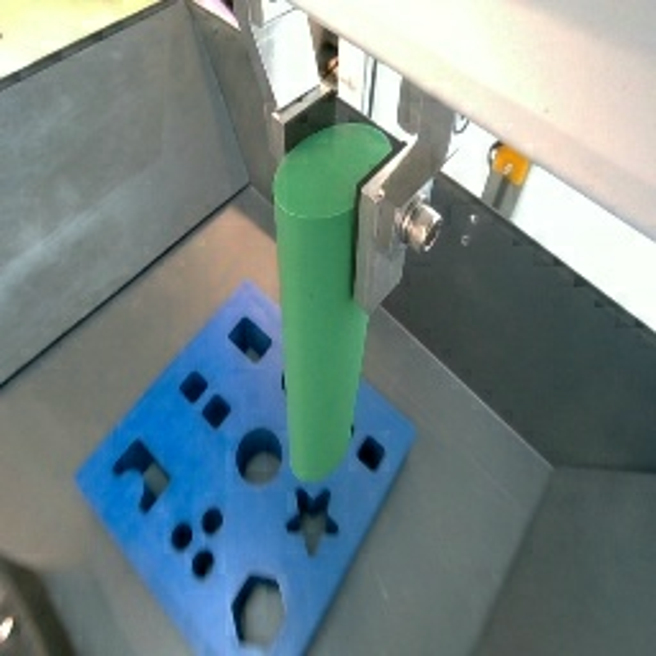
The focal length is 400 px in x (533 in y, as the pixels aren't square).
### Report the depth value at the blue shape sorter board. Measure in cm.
Around 35.9 cm

